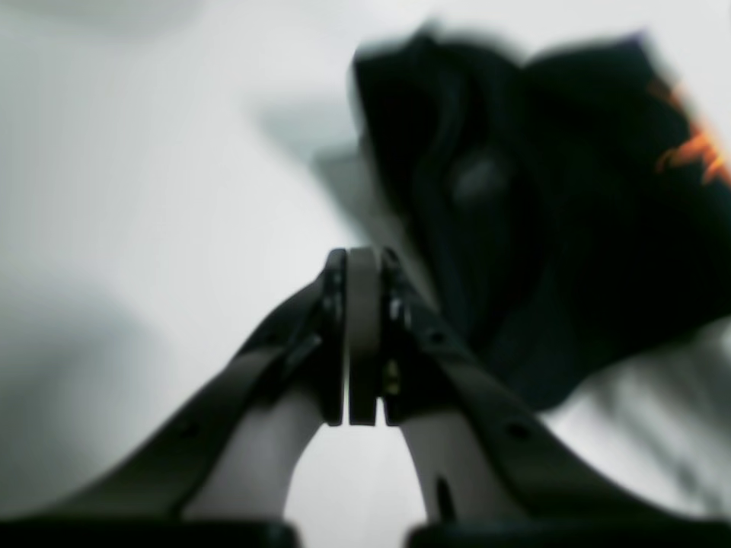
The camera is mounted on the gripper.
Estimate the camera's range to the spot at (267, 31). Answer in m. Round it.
About 0.26 m from the camera.

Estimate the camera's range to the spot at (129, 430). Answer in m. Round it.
About 0.19 m from the camera.

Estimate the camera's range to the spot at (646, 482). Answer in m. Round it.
About 0.22 m from the camera.

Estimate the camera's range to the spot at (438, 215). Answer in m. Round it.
About 0.22 m from the camera.

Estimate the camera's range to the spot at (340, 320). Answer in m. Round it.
About 0.10 m from the camera.

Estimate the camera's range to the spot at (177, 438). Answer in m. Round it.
About 0.06 m from the camera.

